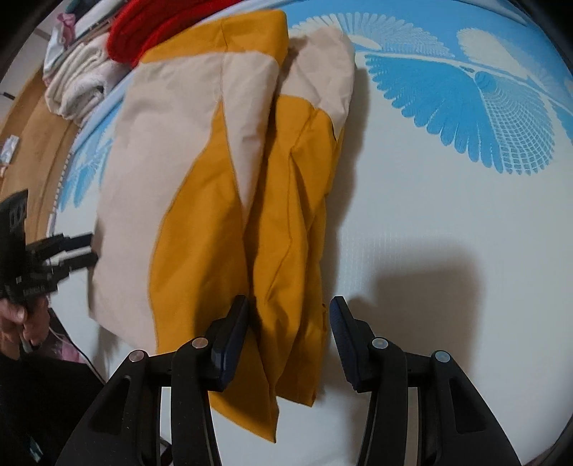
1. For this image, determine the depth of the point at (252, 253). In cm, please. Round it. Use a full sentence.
Measured from the camera, the point at (252, 253) is 13 centimeters away.
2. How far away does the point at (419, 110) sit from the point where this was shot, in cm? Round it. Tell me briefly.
The depth of the point at (419, 110) is 15 centimeters.
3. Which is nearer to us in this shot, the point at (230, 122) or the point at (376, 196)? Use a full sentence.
In the comparison between the point at (230, 122) and the point at (376, 196), the closer to the camera is the point at (230, 122).
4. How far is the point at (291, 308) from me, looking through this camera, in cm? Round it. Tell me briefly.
The point at (291, 308) sits 11 centimeters from the camera.
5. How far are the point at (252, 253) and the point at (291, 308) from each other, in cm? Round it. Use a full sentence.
A straight line from the point at (252, 253) to the point at (291, 308) would be 4 centimeters long.
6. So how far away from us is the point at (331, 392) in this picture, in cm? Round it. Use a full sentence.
The distance between the lens and the point at (331, 392) is 14 centimeters.
